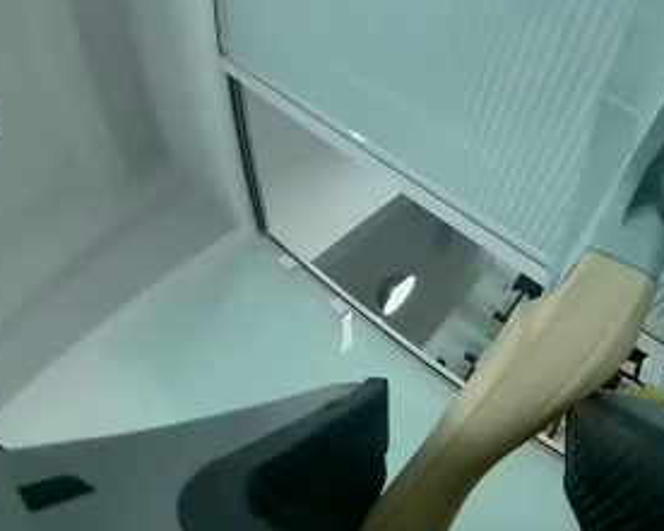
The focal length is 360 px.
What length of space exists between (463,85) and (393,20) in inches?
7.53

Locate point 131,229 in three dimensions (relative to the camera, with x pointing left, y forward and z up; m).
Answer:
(1.032, 1.895, 0.156)

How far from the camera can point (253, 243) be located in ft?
6.002

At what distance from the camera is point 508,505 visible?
4.162 ft

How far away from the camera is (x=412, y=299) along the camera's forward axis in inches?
117.98

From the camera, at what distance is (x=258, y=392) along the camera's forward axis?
1.512 m

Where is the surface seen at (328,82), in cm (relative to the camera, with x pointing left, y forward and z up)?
(2.9, 84.0, 43.9)

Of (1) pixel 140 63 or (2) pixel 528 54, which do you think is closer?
(2) pixel 528 54

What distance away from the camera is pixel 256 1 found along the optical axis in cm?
85.4

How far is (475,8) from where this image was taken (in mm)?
460

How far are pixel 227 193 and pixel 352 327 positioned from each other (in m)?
0.835

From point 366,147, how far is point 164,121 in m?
1.440

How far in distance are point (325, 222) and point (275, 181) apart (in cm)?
47.5

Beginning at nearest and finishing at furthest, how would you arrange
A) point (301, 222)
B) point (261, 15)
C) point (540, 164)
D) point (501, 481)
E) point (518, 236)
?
point (540, 164) < point (518, 236) < point (261, 15) < point (501, 481) < point (301, 222)

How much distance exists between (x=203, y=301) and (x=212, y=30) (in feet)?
3.617

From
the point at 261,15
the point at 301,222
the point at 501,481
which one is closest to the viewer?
the point at 261,15

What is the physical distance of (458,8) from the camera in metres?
0.482

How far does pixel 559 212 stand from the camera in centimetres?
58.2

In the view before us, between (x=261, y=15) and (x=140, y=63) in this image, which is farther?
(x=140, y=63)

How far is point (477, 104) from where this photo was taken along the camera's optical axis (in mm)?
575

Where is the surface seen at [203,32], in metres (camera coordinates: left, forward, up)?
(0.466, 1.086, 0.723)

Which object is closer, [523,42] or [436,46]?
[523,42]

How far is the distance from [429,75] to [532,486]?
1.610 metres
